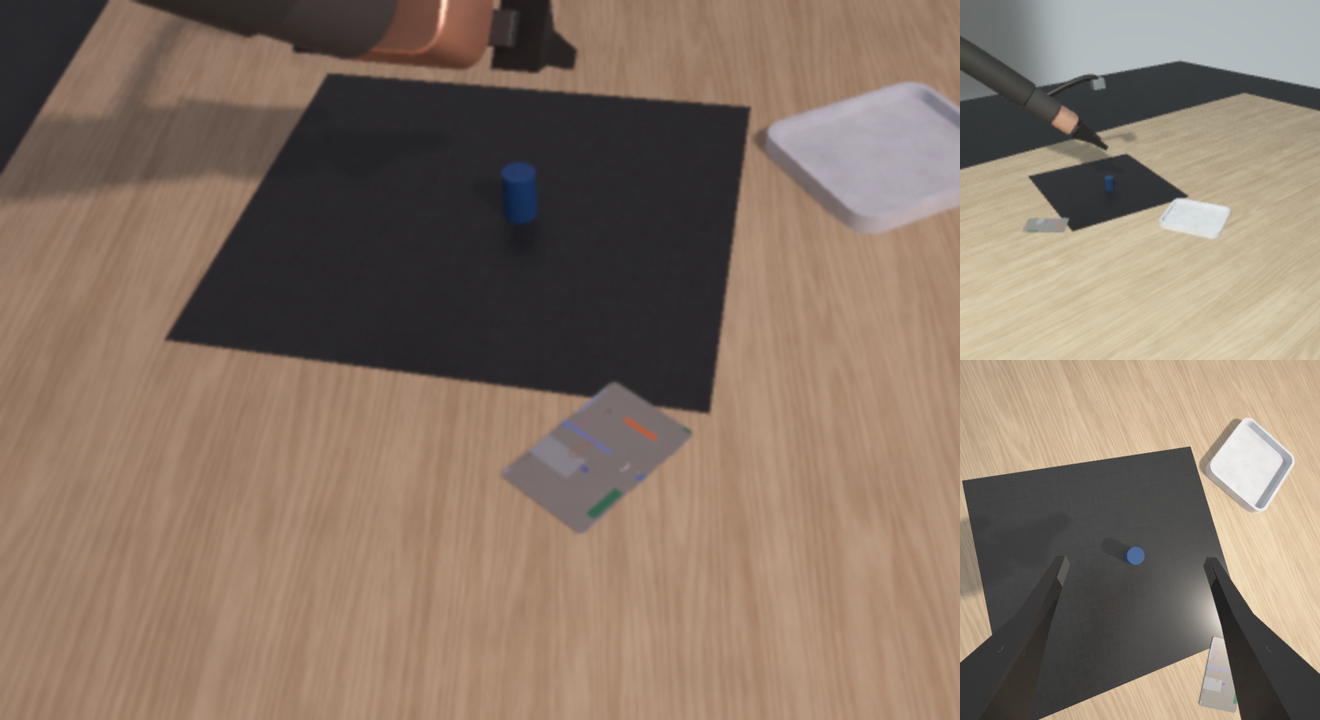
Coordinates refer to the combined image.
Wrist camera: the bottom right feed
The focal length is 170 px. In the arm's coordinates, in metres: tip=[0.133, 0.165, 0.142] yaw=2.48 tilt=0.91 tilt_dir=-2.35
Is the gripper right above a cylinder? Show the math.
Cylinder: at (1134, 555)
Spot straight below the gripper: (1123, 560)
Gap right in the picture ≈ 0.010 m
Gap up in the picture ≈ 0.007 m
Picture right, in the arm's axes = (cos(yaw), sin(yaw)) = (cos(2.48), sin(2.48)) = (-0.789, 0.614)
Picture up, in the arm's axes = (-sin(yaw), cos(yaw)) = (-0.614, -0.789)
Move = gap right × picture right + gap up × picture up = 0.010 × (-0.789, 0.614) + 0.007 × (-0.614, -0.789) = (-0.012, 0.001) m
New position = tip + move = (0.133, 0.165) + (-0.012, 0.001) = (0.121, 0.166) m
Distance to move = √((-0.012)² + 0.001²) = 0.012 m
Lined up (within 0.02 m)? 0.012 < 0.02, so yes
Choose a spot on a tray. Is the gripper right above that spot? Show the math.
Tray: at (1251, 466)
Spot straight below the gripper: (1123, 560)
Gap right in the picture ≈ 0.201 m
Gap up in the picture ≈ 0.153 m
Picture right, in the arm's axes = (cos(yaw), sin(yaw)) = (cos(2.48), sin(2.48)) = (-0.789, 0.614)
Picture up, in the arm's axes = (-sin(yaw), cos(yaw)) = (-0.614, -0.789)
Move = gap right × picture right + gap up × picture up = 0.201 × (-0.789, 0.614) + 0.153 × (-0.614, -0.789) = (-0.253, 0.003) m
New position = tip + move = (0.133, 0.165) + (-0.253, 0.003) = (-0.120, 0.168) m
Distance to move = √((-0.253)² + 0.003²) = 0.253 m
Lined up (within 0.02 m)? 0.253 ≥ 0.02, so no
